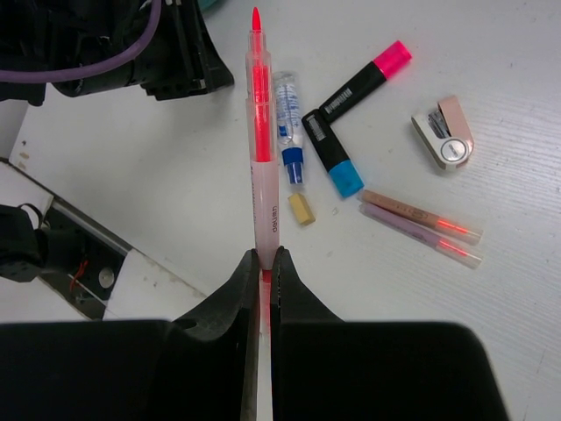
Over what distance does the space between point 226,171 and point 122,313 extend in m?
0.248

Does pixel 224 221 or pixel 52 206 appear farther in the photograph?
pixel 52 206

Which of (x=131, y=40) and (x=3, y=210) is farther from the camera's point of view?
(x=3, y=210)

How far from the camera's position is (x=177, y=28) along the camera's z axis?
0.332 meters

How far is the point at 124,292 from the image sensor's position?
480 millimetres

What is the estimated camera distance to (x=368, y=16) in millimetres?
380

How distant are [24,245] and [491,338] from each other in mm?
517

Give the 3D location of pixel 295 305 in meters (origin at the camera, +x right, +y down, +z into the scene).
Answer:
(0.003, 0.023, 0.086)

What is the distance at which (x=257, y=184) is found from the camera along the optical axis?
0.394 ft

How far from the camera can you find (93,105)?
1.832 feet

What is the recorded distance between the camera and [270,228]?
12.8cm

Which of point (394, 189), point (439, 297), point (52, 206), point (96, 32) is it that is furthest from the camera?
point (52, 206)

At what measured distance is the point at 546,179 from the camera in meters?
0.295

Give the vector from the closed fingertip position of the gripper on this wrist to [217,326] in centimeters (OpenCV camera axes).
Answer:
(-0.8, 0.4, -7.8)

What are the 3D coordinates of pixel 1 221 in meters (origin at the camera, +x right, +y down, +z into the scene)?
(-0.337, 0.010, 0.411)

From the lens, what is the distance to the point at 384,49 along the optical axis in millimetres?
368

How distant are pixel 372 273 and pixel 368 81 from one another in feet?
0.644

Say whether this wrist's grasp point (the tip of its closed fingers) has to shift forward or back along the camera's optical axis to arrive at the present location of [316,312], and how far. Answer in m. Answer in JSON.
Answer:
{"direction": "back", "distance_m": 0.068}

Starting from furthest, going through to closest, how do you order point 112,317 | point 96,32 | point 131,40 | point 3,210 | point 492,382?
point 112,317
point 3,210
point 131,40
point 96,32
point 492,382

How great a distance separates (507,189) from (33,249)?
531 mm

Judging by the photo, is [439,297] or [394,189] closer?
[439,297]

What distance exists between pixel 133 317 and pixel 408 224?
37.3cm

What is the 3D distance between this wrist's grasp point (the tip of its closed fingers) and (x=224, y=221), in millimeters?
285

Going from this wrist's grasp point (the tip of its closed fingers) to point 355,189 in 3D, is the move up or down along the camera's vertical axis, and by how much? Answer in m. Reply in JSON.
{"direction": "up", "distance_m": 0.042}

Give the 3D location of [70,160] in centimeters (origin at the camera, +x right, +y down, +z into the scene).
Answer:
(-34.9, -8.6, 56.6)

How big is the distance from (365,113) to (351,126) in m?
0.020

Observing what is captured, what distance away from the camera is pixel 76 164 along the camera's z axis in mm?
559
